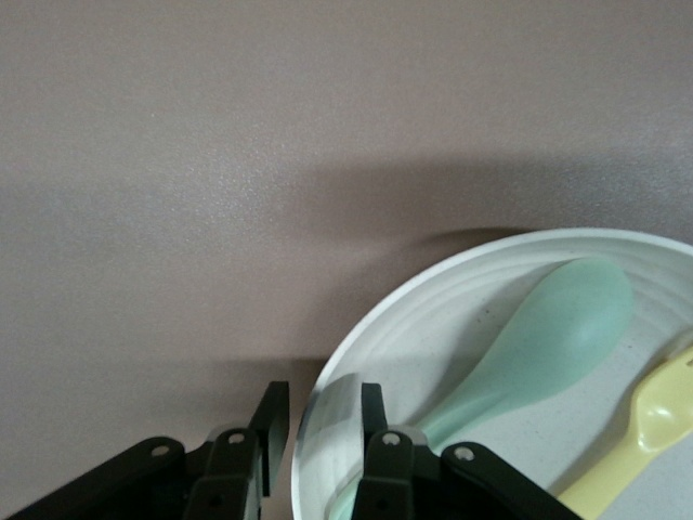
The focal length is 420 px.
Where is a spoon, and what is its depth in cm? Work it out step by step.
Pixel: (574, 316)
Opposite edges: (499, 336), (561, 390)
Apparent size = sqrt((561 - 499)^2 + (390 - 336)^2) = 82 px
Real size: about 2.9 cm
Distance = focal length * real size / apparent size = 420 * 2.9 / 82 = 14.9 cm
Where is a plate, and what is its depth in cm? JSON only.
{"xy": [427, 335], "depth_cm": 16.5}
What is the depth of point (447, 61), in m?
0.155
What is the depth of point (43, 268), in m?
0.174
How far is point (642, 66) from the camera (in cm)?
15.3
